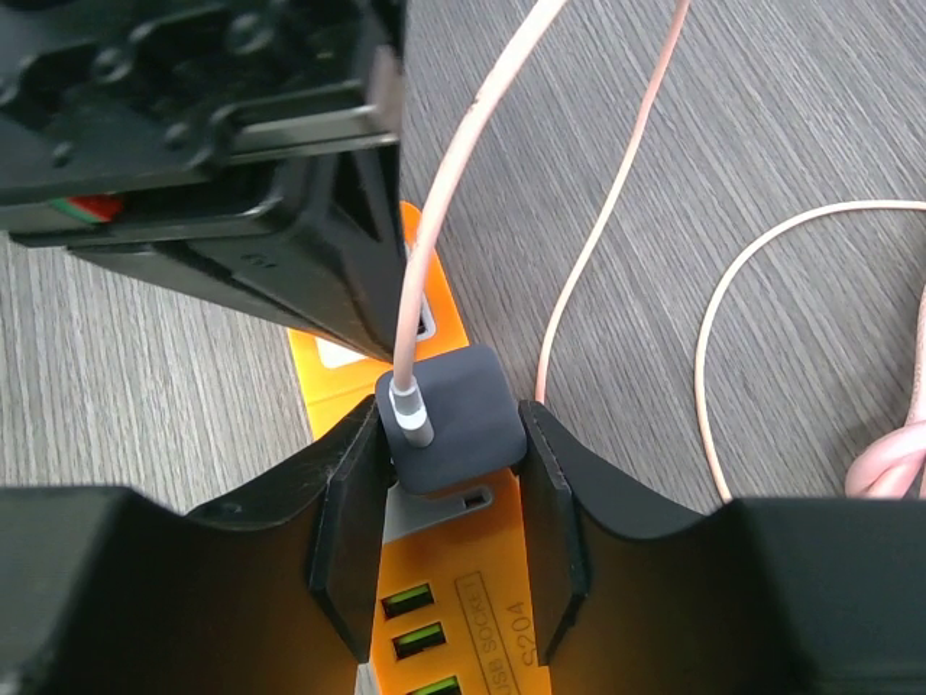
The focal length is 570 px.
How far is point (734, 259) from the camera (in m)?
0.201
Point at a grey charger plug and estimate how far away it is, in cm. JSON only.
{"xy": [481, 437], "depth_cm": 12.9}
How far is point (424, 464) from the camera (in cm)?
12.6
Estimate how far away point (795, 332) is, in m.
0.192
